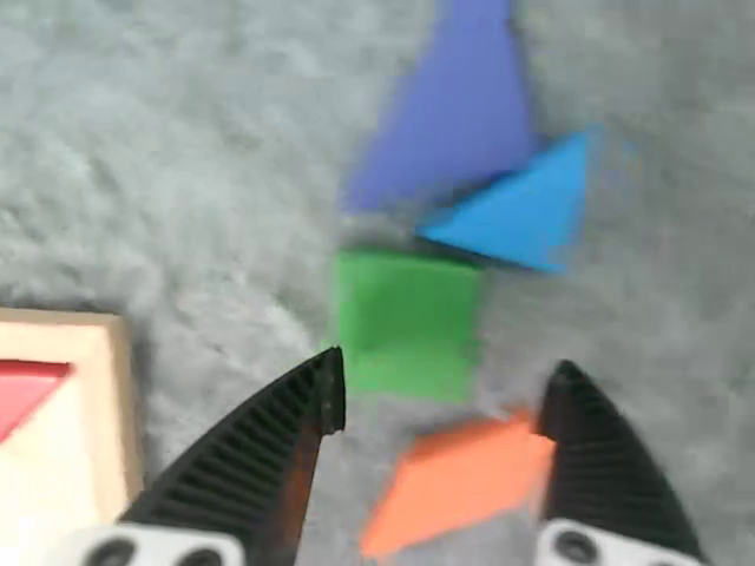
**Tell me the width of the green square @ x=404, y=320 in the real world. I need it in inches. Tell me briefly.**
The green square @ x=404, y=320 is roughly 1.4 in across.

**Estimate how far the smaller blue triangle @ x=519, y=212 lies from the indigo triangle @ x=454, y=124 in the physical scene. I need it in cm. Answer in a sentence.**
The real-world distance between the indigo triangle @ x=454, y=124 and the smaller blue triangle @ x=519, y=212 is approximately 2.6 cm.

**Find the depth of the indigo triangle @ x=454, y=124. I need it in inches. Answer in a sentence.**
Measured from the camera, the indigo triangle @ x=454, y=124 is 4.8 in away.

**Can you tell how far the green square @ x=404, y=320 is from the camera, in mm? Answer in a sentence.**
The distance from the camera to the green square @ x=404, y=320 is 132 mm.

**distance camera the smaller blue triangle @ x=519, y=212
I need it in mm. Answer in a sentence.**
Measured from the camera, the smaller blue triangle @ x=519, y=212 is 127 mm away.

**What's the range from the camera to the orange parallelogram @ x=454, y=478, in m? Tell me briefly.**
The orange parallelogram @ x=454, y=478 is at a depth of 0.145 m.

